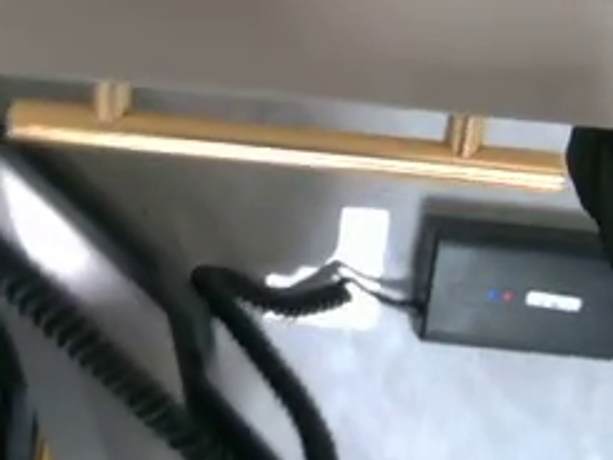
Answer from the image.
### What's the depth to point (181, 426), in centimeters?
47 cm

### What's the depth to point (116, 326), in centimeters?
45 cm

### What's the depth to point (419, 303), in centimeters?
76 cm

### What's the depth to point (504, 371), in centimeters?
80 cm

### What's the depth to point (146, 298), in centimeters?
45 cm

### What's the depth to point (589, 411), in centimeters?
83 cm

